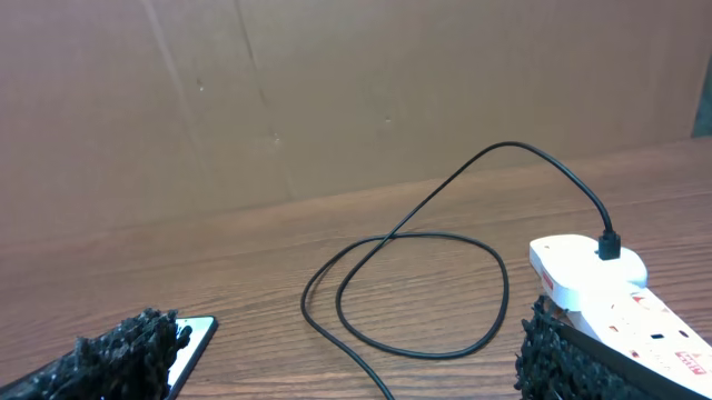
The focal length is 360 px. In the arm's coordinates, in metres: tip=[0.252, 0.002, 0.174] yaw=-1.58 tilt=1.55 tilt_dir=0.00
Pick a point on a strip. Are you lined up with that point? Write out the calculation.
Strip: at (602, 282)
Going straight down, the gripper lands: below the picture
Offset right in the picture ~ 0.166 m
Offset up in the picture ~ 0.150 m
Picture right, in the arm's axes = (cos(yaw), sin(yaw)) = (cos(-1.58), sin(-1.58)) = (-0.009, -1.000)
Picture up, in the arm's axes = (-sin(yaw), cos(yaw)) = (1.000, -0.009)
Move = offset right * picture right + offset up * picture up = 0.166 * (-0.009, -1.000) + 0.150 * (1.000, -0.009) = (0.149, -0.167) m
New position = tip + move = (0.252, 0.002) + (0.149, -0.167) = (0.401, -0.165) m
Distance to move = sqrt(0.149**2 + (-0.167)**2) = 0.224 m
Lined up (within 0.02 m)? 0.224 >= 0.02, so no
